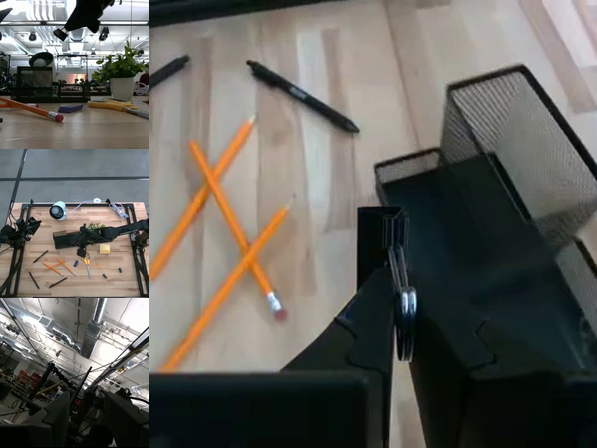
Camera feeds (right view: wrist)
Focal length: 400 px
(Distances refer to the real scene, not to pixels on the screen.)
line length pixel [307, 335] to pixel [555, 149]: 8.1 inches
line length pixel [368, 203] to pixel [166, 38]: 12.0 inches
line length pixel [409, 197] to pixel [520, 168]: 3.4 inches
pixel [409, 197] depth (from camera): 12.9 inches
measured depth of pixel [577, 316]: 11.1 inches
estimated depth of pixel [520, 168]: 11.9 inches
